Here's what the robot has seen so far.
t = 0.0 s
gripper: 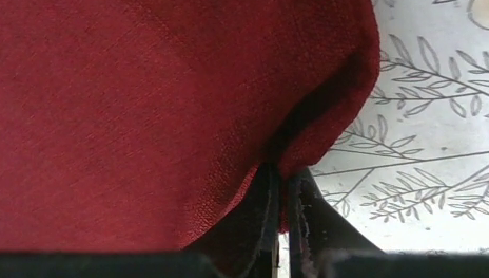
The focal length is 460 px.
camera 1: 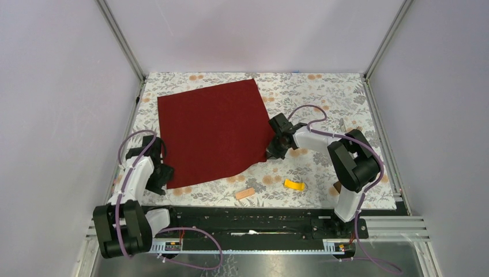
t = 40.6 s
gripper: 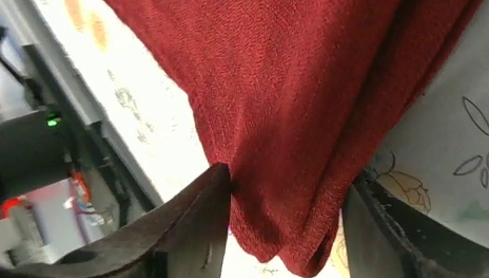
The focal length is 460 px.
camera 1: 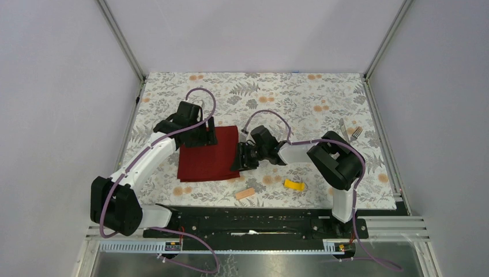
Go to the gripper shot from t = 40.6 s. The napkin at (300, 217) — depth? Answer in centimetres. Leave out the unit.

13.8

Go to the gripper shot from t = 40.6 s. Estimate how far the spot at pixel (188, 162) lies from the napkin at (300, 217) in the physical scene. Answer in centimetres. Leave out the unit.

12.0

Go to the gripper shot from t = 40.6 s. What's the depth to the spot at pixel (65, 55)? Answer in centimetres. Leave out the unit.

38.1

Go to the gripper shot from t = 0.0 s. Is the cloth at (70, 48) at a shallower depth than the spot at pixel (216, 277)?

no

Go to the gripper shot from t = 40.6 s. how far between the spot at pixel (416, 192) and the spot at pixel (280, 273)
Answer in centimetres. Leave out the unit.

9.7

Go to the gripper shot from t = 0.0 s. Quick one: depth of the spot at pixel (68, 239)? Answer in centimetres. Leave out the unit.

27.8

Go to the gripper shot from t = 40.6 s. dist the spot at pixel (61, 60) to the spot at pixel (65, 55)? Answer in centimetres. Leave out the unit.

0.7

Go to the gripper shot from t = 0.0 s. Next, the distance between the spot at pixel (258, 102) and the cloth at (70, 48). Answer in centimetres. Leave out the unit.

7.0

